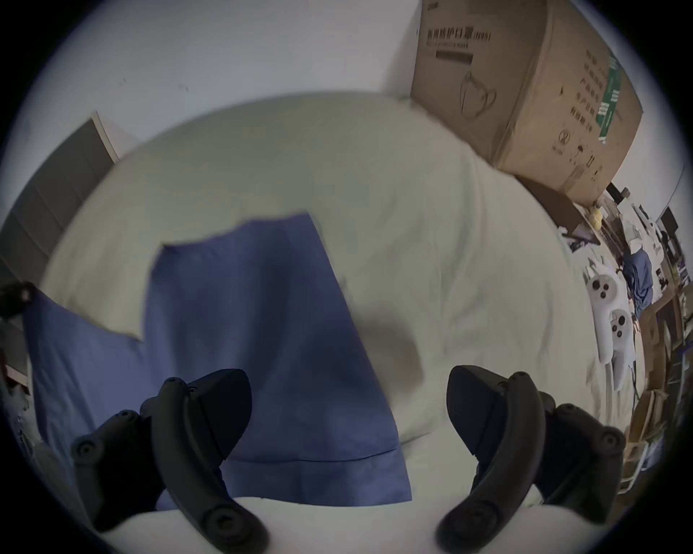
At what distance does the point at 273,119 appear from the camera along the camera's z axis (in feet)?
1.149

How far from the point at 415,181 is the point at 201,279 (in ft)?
0.834

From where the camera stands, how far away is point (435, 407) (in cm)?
10.9

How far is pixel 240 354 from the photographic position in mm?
122

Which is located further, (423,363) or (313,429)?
(423,363)

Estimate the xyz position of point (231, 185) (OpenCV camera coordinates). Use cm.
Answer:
(-14.5, -11.6, 21.7)

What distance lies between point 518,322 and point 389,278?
0.128 m

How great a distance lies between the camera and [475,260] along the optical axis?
6.62 inches

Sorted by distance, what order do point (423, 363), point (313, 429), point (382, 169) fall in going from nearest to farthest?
point (313, 429) < point (423, 363) < point (382, 169)

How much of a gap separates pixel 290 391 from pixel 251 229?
5.55 inches

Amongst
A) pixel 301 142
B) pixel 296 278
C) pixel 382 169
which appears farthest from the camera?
pixel 301 142

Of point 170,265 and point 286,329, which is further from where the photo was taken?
point 170,265

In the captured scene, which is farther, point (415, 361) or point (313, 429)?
point (415, 361)

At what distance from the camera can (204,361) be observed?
4.58 inches

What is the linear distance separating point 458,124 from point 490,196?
305 millimetres

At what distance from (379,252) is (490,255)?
0.117 metres

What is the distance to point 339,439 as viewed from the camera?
0.098m

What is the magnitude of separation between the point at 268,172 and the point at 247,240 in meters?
0.120

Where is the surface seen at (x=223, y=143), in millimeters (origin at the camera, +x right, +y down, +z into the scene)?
(-238, -260, 295)

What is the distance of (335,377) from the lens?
0.118 meters

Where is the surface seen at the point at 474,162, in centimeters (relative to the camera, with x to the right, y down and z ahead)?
(23.1, -20.6, 28.4)

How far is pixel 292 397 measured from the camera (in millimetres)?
111

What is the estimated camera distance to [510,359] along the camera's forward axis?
4.84 inches
